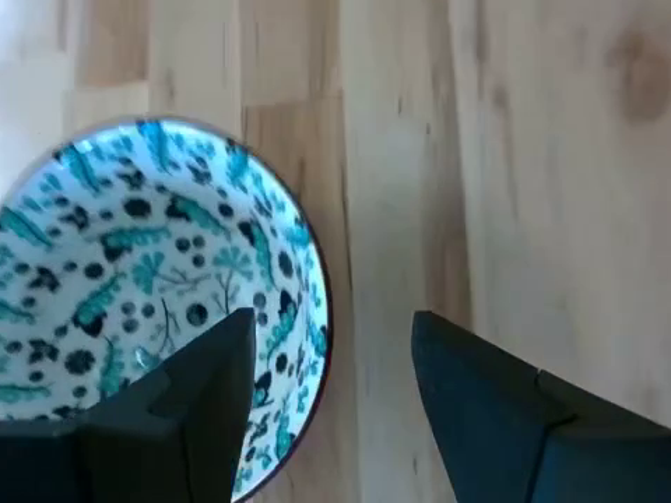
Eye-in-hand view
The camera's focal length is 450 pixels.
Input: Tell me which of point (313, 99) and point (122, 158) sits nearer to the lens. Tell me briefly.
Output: Should be point (122, 158).
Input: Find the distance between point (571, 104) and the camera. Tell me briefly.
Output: Roughly 16.9 cm from the viewpoint.
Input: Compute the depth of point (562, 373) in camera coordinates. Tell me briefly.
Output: Roughly 16.1 cm.
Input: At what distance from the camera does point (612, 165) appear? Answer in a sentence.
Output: It's roughly 16.5 cm from the lens.
